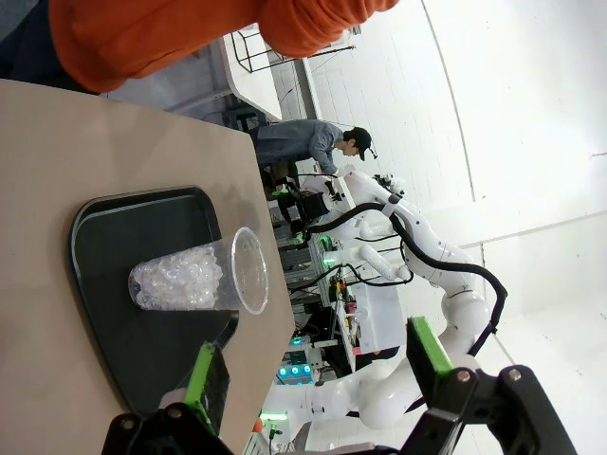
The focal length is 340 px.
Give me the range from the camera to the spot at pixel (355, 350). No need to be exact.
about 2.8 m
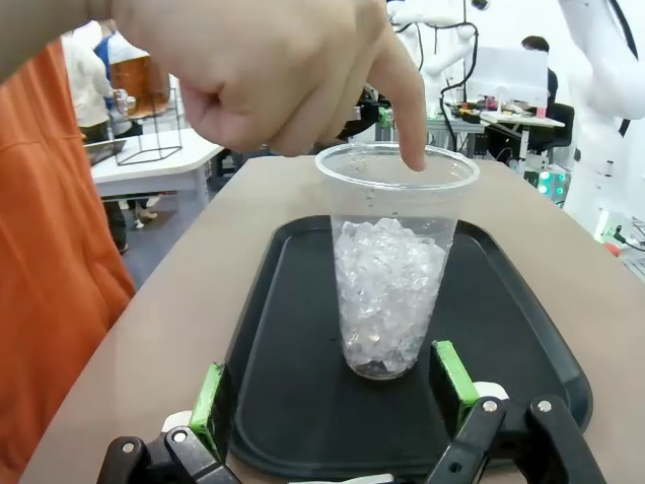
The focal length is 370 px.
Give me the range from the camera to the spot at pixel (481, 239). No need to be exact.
about 0.4 m
